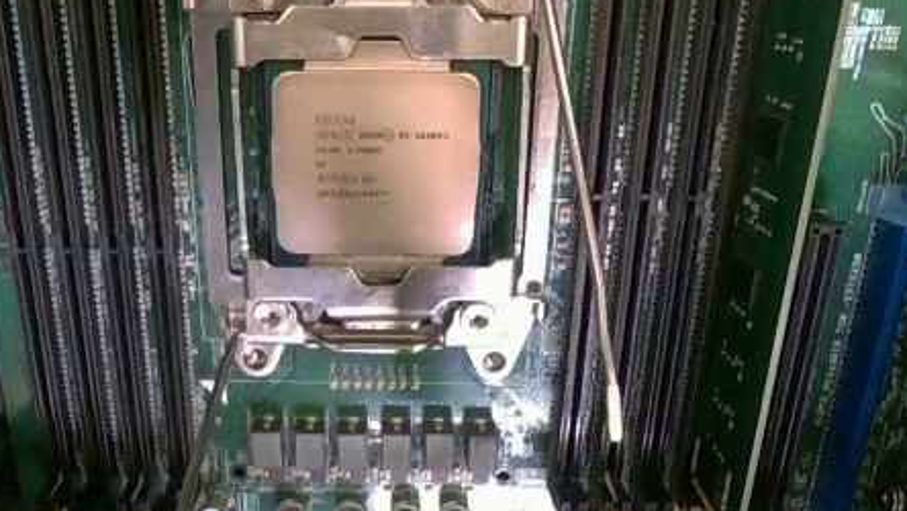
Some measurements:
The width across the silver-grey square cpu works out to 4.3 cm.
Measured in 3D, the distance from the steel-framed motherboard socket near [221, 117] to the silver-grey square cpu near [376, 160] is 3.4 cm.
